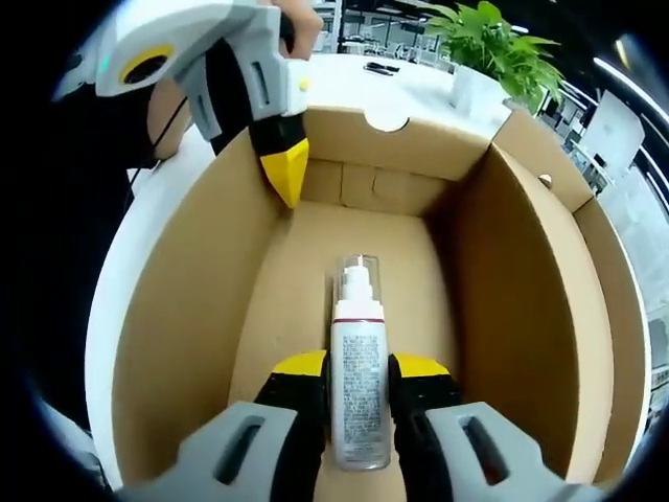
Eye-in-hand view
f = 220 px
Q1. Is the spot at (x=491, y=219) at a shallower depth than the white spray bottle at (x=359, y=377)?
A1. No.

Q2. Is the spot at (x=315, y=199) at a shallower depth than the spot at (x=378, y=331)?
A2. No.

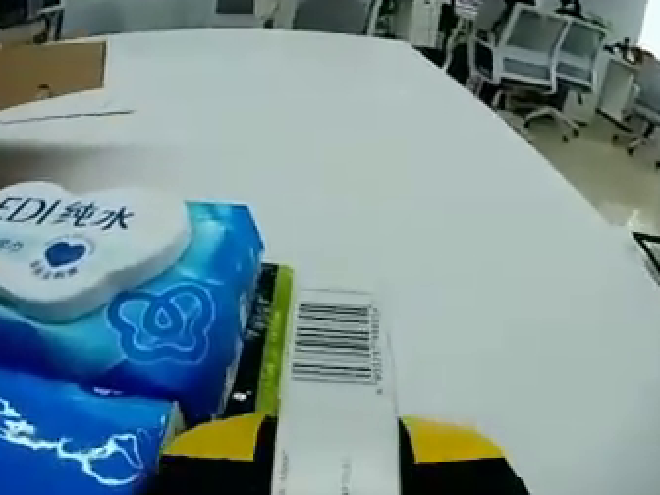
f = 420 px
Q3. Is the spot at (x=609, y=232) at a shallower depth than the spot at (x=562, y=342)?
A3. No.

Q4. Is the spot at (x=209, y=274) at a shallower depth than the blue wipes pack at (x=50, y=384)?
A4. No.

